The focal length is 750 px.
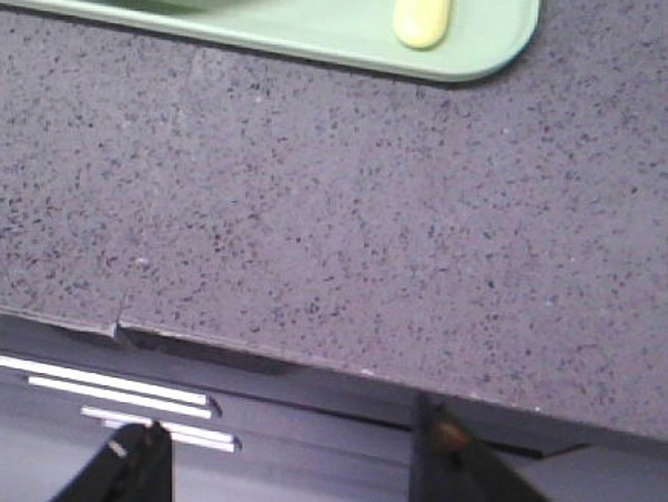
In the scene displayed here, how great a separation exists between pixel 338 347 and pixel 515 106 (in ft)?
0.412

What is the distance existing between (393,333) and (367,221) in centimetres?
4.6

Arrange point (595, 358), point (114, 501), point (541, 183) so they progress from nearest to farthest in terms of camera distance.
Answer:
point (114, 501)
point (595, 358)
point (541, 183)

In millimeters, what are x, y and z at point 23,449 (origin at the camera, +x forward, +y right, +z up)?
(1120, -473, -302)

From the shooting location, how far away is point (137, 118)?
0.311 metres

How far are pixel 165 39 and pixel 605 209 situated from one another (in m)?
0.195

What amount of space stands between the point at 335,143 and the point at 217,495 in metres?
0.899

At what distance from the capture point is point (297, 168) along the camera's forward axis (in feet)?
1.006

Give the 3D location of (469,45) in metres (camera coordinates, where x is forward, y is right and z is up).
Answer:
(0.326, 0.056, 0.086)

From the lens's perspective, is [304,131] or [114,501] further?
[304,131]

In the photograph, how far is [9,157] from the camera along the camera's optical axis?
0.991 feet

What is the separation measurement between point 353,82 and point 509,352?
0.128 metres

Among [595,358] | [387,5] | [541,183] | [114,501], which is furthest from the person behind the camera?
[387,5]

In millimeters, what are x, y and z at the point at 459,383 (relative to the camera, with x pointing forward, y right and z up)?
(280, 46, -48)

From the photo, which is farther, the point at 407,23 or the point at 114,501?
the point at 407,23

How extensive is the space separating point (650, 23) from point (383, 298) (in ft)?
0.553

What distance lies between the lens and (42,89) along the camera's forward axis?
1.030 feet

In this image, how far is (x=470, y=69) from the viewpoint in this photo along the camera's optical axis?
31.1 cm

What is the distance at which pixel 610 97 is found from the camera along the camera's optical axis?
324 mm

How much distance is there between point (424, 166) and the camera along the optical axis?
309 millimetres

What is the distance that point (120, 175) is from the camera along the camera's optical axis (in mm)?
302

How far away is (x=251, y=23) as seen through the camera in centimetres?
32.6

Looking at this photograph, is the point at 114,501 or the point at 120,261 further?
the point at 120,261
